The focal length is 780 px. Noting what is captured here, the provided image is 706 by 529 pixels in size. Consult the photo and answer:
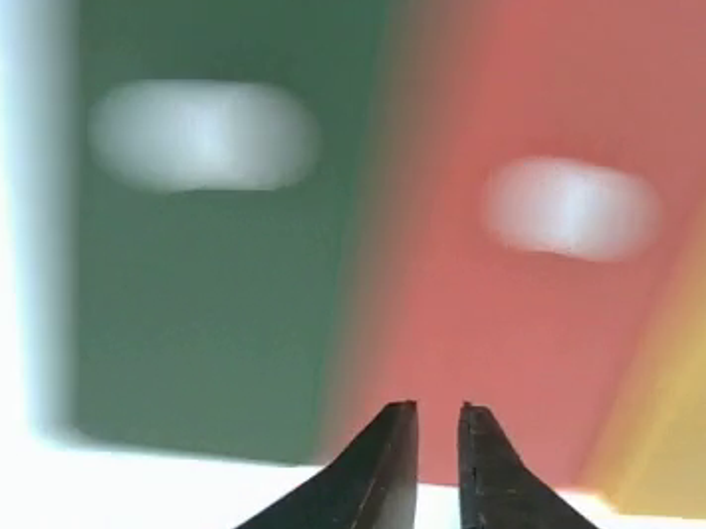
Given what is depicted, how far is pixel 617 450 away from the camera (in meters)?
0.205

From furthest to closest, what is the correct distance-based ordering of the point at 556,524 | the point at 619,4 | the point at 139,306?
the point at 139,306
the point at 619,4
the point at 556,524

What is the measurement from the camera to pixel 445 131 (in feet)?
0.536

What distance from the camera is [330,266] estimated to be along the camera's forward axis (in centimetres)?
18.1

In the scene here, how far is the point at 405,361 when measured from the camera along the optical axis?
0.193 m

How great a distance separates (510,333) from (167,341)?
8.3 centimetres

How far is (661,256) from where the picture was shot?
0.175 metres

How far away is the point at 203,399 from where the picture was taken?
0.202 meters

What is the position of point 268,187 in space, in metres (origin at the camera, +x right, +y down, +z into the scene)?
(-0.017, -0.016, 0.172)

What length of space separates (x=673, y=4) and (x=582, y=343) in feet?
0.266

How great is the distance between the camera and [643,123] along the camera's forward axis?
16.0 centimetres

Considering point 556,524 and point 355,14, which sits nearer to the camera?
point 556,524

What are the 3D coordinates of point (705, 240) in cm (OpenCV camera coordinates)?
(8.2, -0.6, 17.2)

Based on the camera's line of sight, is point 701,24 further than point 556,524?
Yes

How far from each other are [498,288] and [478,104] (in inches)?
1.76

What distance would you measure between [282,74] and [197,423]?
0.312 ft

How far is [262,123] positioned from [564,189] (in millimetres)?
65

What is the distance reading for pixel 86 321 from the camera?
194mm

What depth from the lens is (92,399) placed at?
20.4 centimetres

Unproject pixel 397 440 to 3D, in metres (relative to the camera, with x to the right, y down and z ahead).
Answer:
(0.008, 0.030, 0.131)

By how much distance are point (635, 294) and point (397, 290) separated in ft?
0.188

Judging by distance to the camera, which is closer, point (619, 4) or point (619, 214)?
point (619, 4)

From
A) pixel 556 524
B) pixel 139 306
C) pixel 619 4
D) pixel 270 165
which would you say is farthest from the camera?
pixel 139 306
